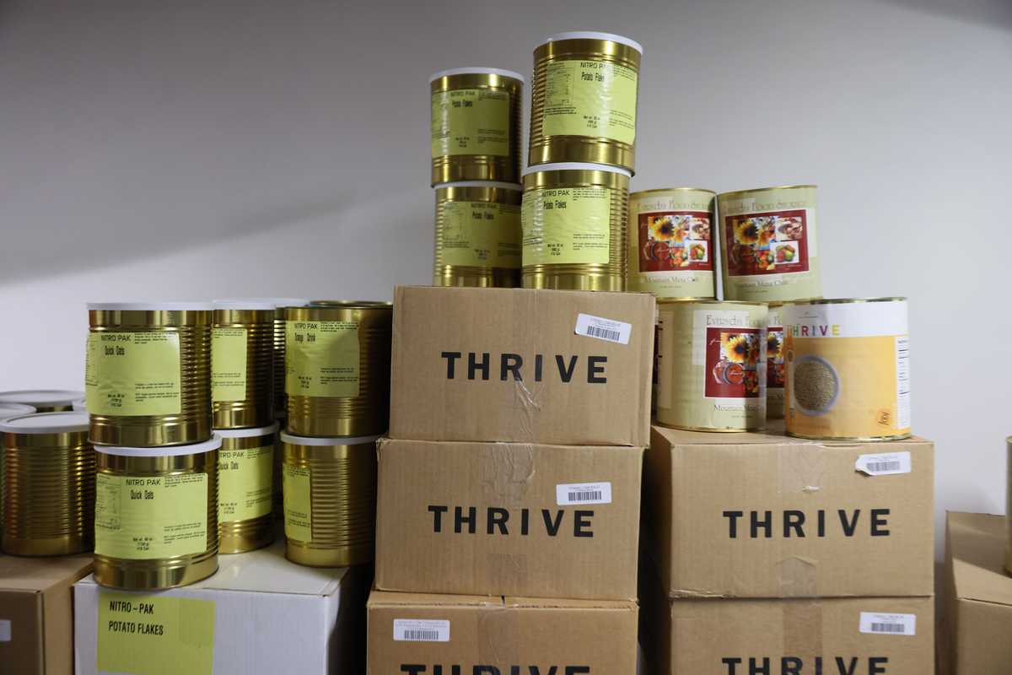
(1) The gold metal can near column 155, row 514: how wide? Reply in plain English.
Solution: 0.15 metres wide.
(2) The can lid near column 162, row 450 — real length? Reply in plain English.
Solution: It's 0.16 metres long.
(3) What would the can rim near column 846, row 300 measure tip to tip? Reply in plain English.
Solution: My estimate is 0.15 metres.
